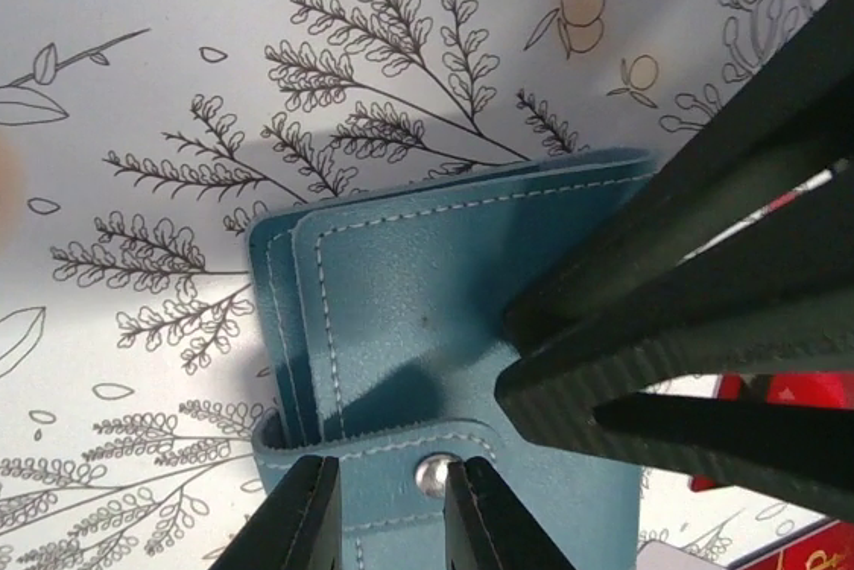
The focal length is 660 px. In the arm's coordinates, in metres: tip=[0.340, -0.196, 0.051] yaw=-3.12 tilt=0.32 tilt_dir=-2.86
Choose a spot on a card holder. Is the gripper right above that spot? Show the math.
Card holder: pixel (392, 269)
Where the gripper would land: (352, 399)
Offset right in the image ≈ 0.007 m
Offset up in the image ≈ 0.023 m
Image right, in the arm's axes = (cos(yaw), sin(yaw)) = (cos(-3.12), sin(-3.12)) = (-1.000, -0.022)
Image up, in the arm's axes = (-sin(yaw), cos(yaw)) = (0.022, -1.000)
Move = offset right × image right + offset up × image up = 0.007 × (-1.000, -0.022) + 0.023 × (0.022, -1.000) = (-0.006, -0.023) m
Goal = tip + move = (0.340, -0.196) + (-0.006, -0.023) = (0.334, -0.219) m
Distance to move = √((-0.006)² + (-0.023)²) = 0.024 m
Lined up (within 0.02 m)? 0.024 ≥ 0.02, so no
